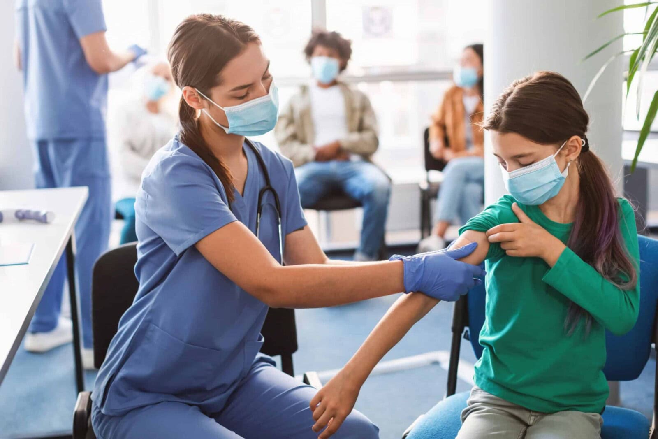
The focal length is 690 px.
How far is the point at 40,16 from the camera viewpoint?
269 cm

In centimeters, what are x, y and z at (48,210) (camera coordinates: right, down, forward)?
(-78, -3, 193)

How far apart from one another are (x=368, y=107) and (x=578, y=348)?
2842 millimetres

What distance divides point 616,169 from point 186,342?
131cm

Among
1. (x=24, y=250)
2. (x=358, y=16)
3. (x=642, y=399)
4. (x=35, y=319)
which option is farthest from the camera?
(x=358, y=16)

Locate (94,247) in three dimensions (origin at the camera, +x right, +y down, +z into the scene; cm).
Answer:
(-96, 11, 283)

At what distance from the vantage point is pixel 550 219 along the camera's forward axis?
4.42 ft

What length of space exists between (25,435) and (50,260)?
964 millimetres

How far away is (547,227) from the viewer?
1336 millimetres

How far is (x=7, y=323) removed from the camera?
1102 millimetres

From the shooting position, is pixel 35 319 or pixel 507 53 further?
pixel 35 319

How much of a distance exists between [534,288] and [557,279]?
3.1 inches

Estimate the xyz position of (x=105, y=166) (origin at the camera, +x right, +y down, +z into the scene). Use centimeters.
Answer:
(-93, -22, 289)

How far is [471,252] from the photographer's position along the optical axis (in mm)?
1271

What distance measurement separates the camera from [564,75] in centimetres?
183

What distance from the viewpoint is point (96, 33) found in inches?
106

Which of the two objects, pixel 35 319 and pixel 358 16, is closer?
pixel 35 319

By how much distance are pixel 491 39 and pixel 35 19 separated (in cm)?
181

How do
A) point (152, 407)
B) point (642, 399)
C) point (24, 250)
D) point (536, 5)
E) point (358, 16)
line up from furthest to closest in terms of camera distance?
point (358, 16)
point (642, 399)
point (536, 5)
point (24, 250)
point (152, 407)

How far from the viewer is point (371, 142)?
3891 millimetres

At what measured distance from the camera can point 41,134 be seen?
9.20ft

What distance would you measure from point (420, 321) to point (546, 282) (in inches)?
79.2
